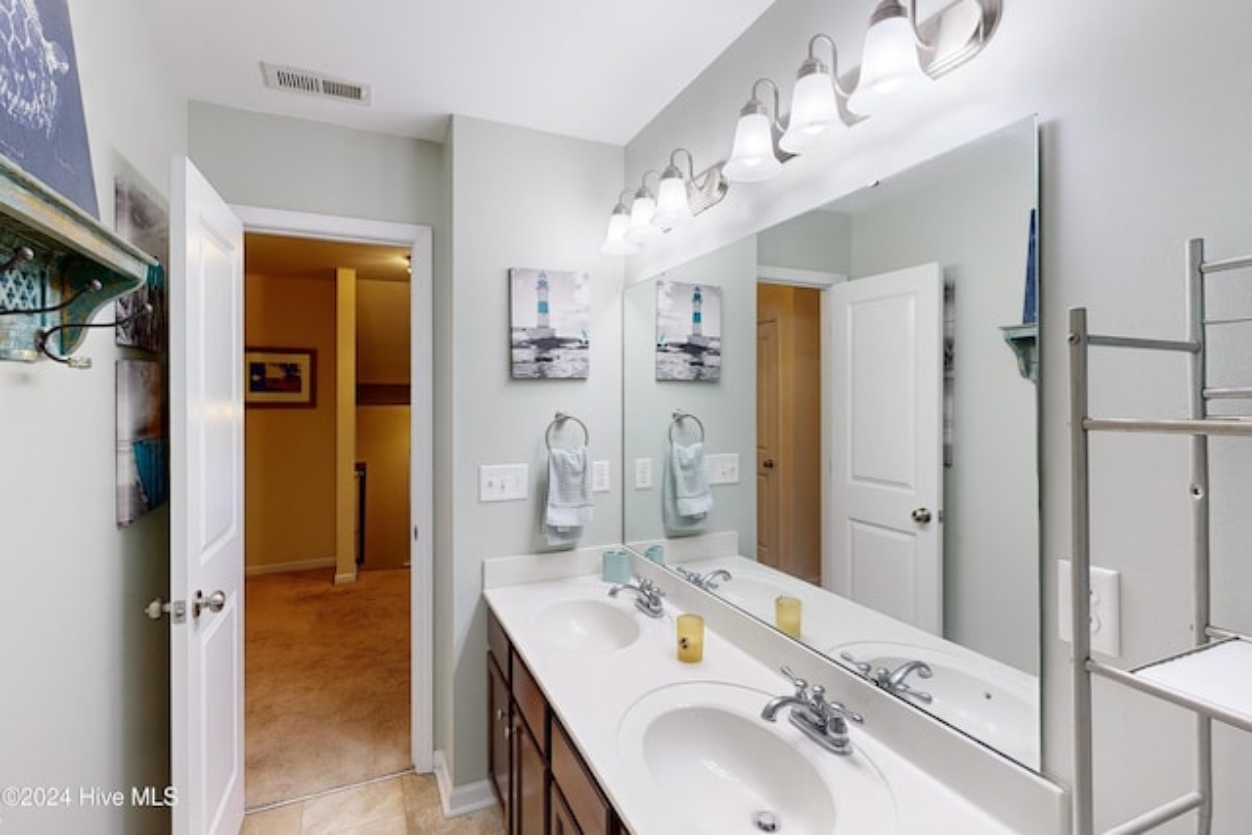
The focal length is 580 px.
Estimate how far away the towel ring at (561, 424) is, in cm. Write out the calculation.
Endpoints: (544, 432), (589, 432)
Physical size ~ 17.2 cm
Size in pixels = 589 - 544 = 45 px
Depth = focal length * physical size / size in pixels = 580 * 17.2 / 45 = 221.7 cm
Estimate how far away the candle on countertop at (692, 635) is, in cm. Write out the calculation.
Endpoints: (689, 613), (689, 664)
Physical size ~ 12.8 cm
Size in pixels = 664 - 613 = 51 px
Depth = focal length * physical size / size in pixels = 580 * 12.8 / 51 = 145.6 cm
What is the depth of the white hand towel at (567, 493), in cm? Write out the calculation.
Endpoints: (568, 448), (567, 529)
Physical size ~ 29.9 cm
Size in pixels = sqrt((568 - 567)**2 + (529 - 448)**2) = 81 px
Depth = focal length * physical size / size in pixels = 580 * 29.9 / 81 = 214.1 cm
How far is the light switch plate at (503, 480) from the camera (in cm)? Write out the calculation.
Endpoints: (478, 483), (528, 483)
Physical size ~ 18.4 cm
Size in pixels = 528 - 478 = 50 px
Depth = focal length * physical size / size in pixels = 580 * 18.4 / 50 = 213.4 cm
